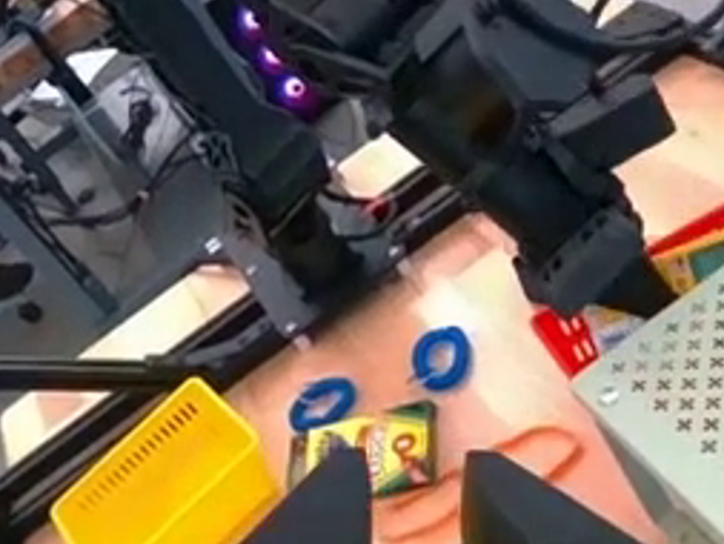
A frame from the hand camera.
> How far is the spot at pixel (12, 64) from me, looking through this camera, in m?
Roughly 1.817 m
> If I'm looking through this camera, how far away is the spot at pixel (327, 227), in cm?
Roughly 78.8 cm
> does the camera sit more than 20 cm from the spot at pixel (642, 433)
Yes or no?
Yes
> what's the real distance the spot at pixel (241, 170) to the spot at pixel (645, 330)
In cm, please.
Roughly 35.0 cm
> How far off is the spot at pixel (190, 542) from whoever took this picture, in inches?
Roughly 25.5 in
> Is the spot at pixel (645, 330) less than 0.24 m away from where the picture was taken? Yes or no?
No
